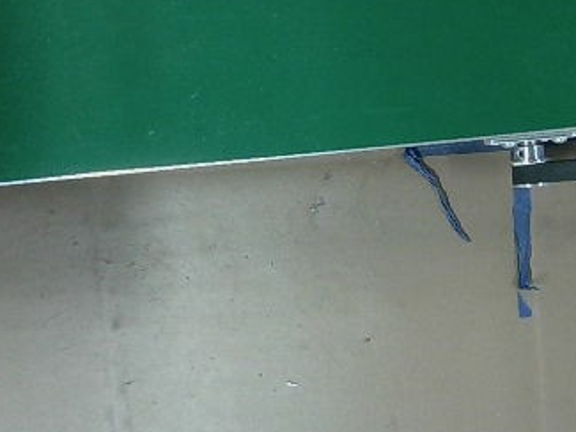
Which of the spot at <222, 110> and the spot at <334, 179> is at the front, depth-wise? Answer: the spot at <222, 110>
Length of the straight line joining the spot at <568, 146> and the spot at <422, 418>? Answer: 18.5 cm
the depth at the spot at <289, 305>? Answer: 49.1 cm
depth of the spot at <422, 418> Answer: 48.1 cm
how much farther is the spot at <57, 339> compared to the spot at <568, 146> Answer: 12.1 cm
Checking: how far is the spot at <350, 397> from my camera right now? Answer: 48.9 cm
Please determine how far apart the spot at <289, 305> and the spot at <350, 397> are. Answer: 6.5 cm
